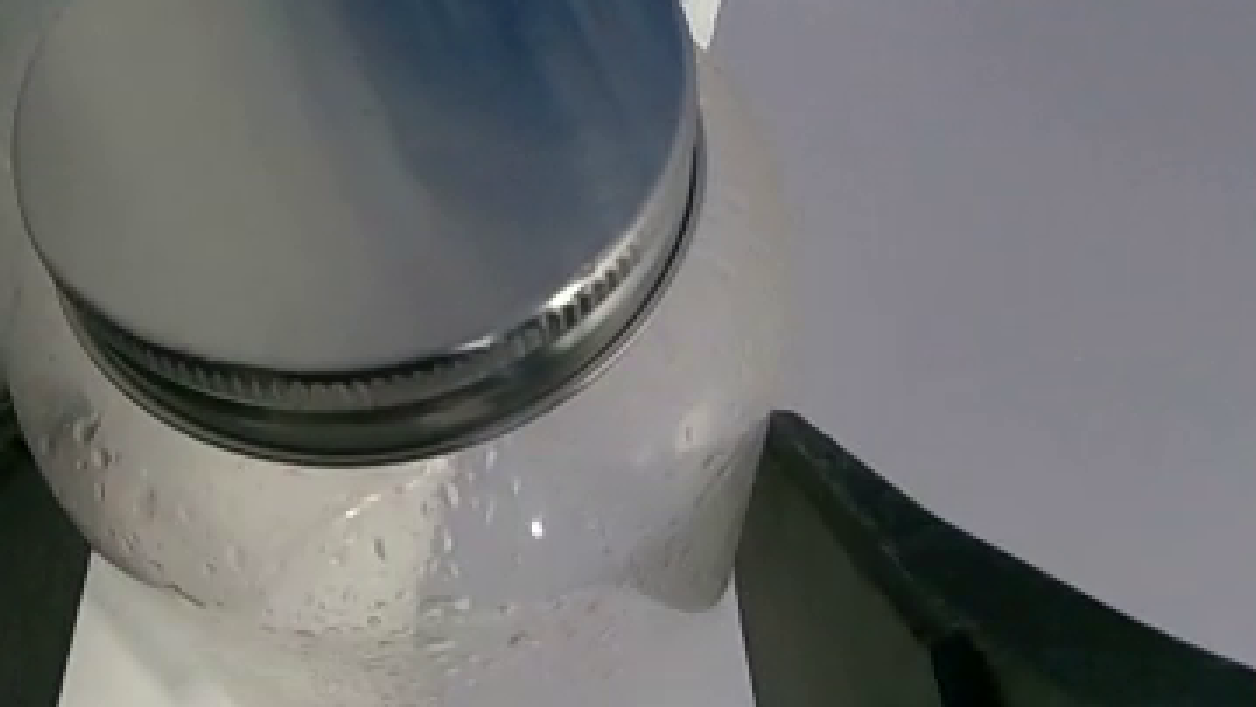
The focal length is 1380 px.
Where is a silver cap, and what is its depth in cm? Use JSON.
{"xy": [365, 120], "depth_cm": 10.0}
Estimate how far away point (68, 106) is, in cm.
10.3
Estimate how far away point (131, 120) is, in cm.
10.2
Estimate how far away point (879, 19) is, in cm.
17.6
